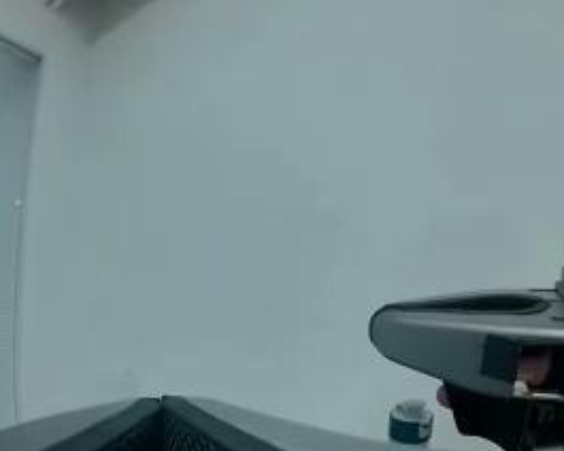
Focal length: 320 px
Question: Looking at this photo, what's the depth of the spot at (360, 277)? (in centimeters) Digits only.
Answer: 87.4

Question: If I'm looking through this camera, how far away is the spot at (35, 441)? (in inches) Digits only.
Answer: 2.1

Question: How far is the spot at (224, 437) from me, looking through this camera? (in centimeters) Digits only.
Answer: 7.4

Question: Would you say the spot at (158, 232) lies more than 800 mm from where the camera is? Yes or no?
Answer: Yes

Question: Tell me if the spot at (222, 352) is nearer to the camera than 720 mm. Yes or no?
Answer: No

